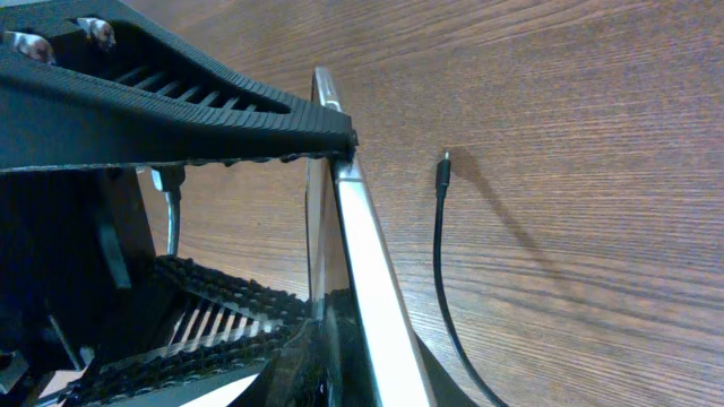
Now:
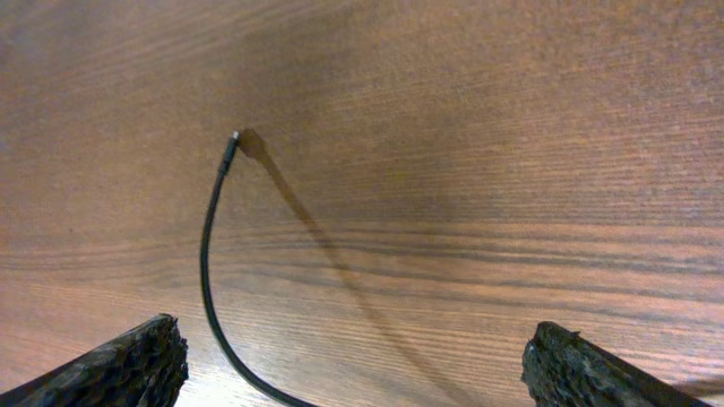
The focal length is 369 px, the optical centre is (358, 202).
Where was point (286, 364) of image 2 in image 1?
[502, 379]
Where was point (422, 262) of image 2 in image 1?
[684, 311]
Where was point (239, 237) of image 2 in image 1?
[447, 254]
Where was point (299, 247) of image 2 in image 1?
[521, 273]
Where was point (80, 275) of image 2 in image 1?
[272, 264]
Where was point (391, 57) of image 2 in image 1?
[655, 83]
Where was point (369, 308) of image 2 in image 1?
[608, 344]
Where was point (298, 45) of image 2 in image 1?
[522, 63]
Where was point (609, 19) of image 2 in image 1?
out of view
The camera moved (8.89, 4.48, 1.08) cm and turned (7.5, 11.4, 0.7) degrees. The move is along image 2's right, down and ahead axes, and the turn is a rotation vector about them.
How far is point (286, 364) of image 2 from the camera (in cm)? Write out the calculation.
Same point in image 1: (502, 379)
Lens distortion: small
With the camera's turn undone = (502, 379) rotated by (-7.5, -11.4, -0.7) degrees = (432, 429)
Parallax in x = 432 - 286 = 146 px
Pixels from centre = 432 - 358 = 74 px
Depth = (focal length * move right - pixels from centre * move ahead) / parallax = (369 * 8.89 - 74 * 1.08) / 146 = (3280.41 - 79.92) / 146 = 3200.49 / 146 = 21.9 cm
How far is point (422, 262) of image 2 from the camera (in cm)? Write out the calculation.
Same point in image 1: (684, 311)
Lens distortion: small
With the camera's turn undone = (684, 311) rotated by (-7.5, -11.4, -0.7) degrees = (583, 343)
Parallax in x = 583 - 422 = 161 px
Pixels from centre = 583 - 358 = 225 px
Depth = (focal length * move right - pixels from centre * move ahead) / parallax = (369 * 8.89 - 225 * 1.08) / 161 = (3280.41 - 243) / 161 = 3037.41 / 161 = 18.9 cm
